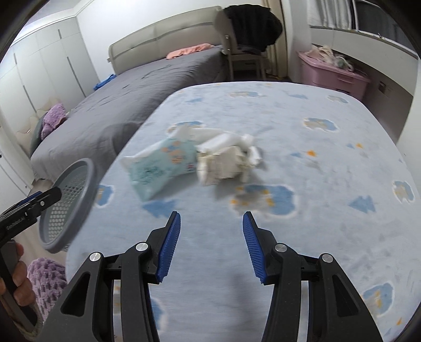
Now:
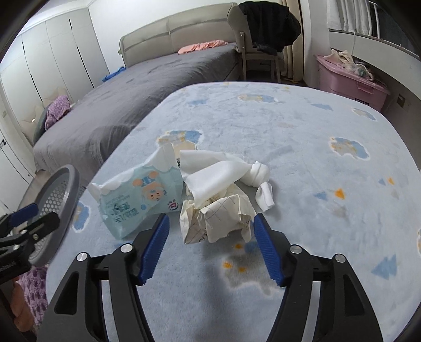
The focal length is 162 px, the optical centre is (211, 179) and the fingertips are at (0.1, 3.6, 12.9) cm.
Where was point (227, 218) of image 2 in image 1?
[231, 160]
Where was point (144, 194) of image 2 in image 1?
[169, 159]
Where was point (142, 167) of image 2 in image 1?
[168, 139]
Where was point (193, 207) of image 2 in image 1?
[209, 157]
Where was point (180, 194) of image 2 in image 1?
[194, 158]
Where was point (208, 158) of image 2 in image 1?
[212, 132]
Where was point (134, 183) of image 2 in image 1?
[162, 150]
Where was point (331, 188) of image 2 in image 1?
[304, 150]
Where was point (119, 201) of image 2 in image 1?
[149, 165]
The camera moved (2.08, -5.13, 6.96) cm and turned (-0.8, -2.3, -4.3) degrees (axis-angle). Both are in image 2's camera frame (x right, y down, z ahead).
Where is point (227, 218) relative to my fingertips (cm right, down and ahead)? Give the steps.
Match in image 1: (231, 160)
Lens distortion: small
Corrected for the turn = (231, 160) rotated by (0.8, 2.3, 4.3) degrees = (239, 159)
Shift in y = 159 − 218 = -59 px
Pixels from centre = 159 − 179 = -20 px
Depth = (focal length × move down − pixels from centre × move ahead) / shift = (162 × (-5.13) − (-20) × 6.96) / (-59) = (-831.06 − (-139.2)) / (-59) = -691.86 / (-59) = 11.7 cm
Right of the camera = (x − centre x) × depth / focal length = (227 − 211) × 11.7 / 162 = 1.2 cm
Down from the camera = (y − centre y) × depth / focal length = (218 − 179) × 11.7 / 162 = 2.8 cm
From the fingertips = (right, down, depth) − fingertips = (1.2, 2.8, 11.7) − (0.1, 3.6, 12.9) = (1.1, -0.8, -1.2) cm
Would the fingertips close on that exact spot? maybe
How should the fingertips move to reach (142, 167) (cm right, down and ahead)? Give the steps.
Match in image 1: (168, 139)
Lens distortion: small
Corrected for the turn = (168, 139) rotated by (0.8, 2.3, 4.3) degrees = (178, 134)
Shift in x = 178 − 142 = 36 px
Pixels from centre = 178 − 211 = -33 px
Depth = (focal length × move right − pixels from centre × move ahead) / shift = (162 × 2.08 − (-33) × 6.96) / 36 = (336.96 − (-229.68)) / 36 = 566.64 / 36 = 15.7 cm
Right of the camera ≈ -7.2 cm
Down from the camera ≈ -1.2 cm
From the fingertips = (right, down, depth) − fingertips = (-7.2, -1.2, 15.7) − (0.1, 3.6, 12.9) = (-7.3, -4.8, 2.8) cm
Would the fingertips close on that exact spot? no
